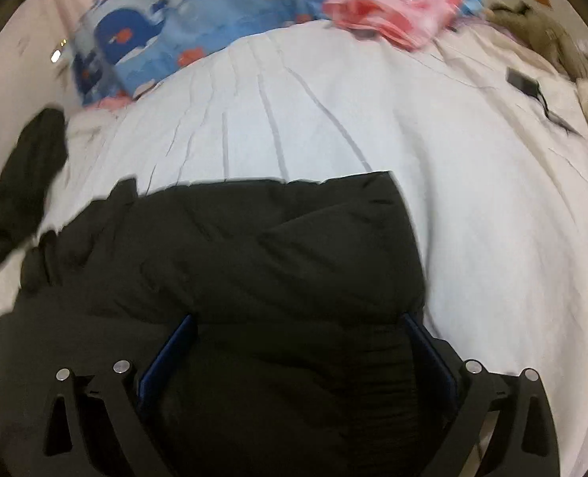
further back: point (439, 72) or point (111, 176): Point (111, 176).
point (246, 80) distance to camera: 39.3 cm.
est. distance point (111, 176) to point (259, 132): 34.9 cm.
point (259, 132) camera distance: 25.6 cm.
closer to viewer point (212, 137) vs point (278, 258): Point (278, 258).
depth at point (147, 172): 31.4 cm.
